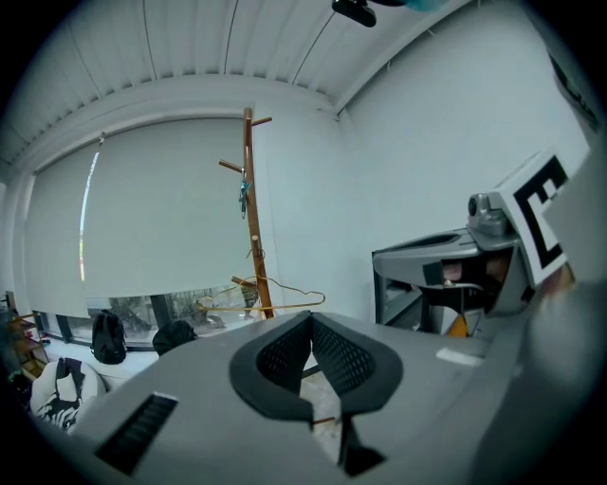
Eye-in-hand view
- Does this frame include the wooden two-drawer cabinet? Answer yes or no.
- No
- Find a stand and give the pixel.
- column 251, row 208
